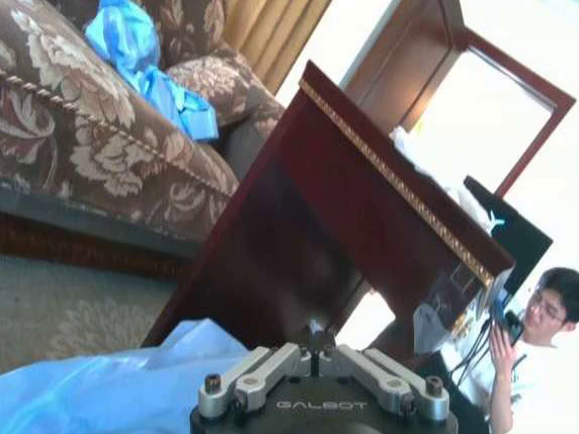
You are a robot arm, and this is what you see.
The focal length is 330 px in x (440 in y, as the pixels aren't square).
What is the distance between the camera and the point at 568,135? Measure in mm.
2454 millimeters.

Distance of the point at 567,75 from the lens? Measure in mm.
2513 millimeters.

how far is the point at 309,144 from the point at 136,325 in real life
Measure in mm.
783 millimeters.

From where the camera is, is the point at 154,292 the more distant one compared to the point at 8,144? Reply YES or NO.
YES.

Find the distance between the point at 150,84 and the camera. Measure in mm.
1078 millimeters.

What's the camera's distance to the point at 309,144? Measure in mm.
689 millimeters.

